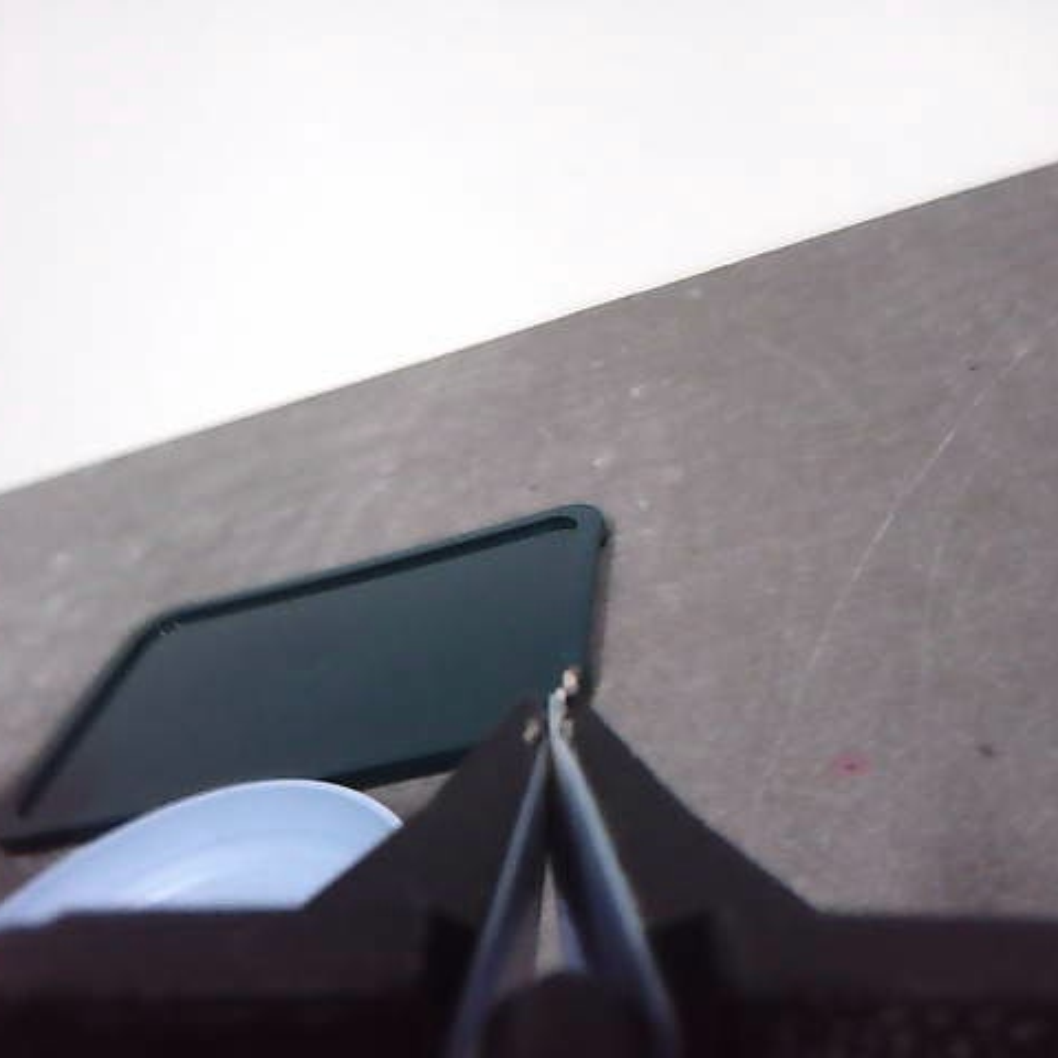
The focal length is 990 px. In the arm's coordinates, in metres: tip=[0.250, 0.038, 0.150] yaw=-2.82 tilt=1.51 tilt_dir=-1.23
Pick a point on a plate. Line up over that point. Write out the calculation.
Plate: pixel (184, 862)
Going straight down, the gripper lands: below the picture
Gap right in the picture: about -0.178 m
Gap up in the picture: about 0.164 m
Picture right, in the arm's axes = (cos(yaw), sin(yaw)) = (cos(-2.82), sin(-2.82)) = (-0.949, -0.316)
Picture up, in the arm's axes = (-sin(yaw), cos(yaw)) = (0.316, -0.949)
Move = gap right * picture right + gap up * picture up = -0.178 * (-0.949, -0.316) + 0.164 * (0.316, -0.949) = (0.221, -0.099) m
New position = tip + move = (0.250, 0.038) + (0.221, -0.099) = (0.471, -0.061) m
Length of the move = sqrt(0.221^2 + (-0.099)^2) = 0.242 m
Lined up already (within 0.02 m)? 0.242 >= 0.02, so no
